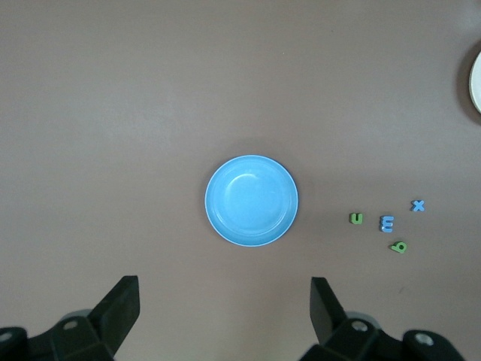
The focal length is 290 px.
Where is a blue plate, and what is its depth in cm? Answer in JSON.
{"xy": [252, 200], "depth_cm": 64.7}
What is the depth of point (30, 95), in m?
0.622
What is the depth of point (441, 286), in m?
0.678
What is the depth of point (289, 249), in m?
0.665
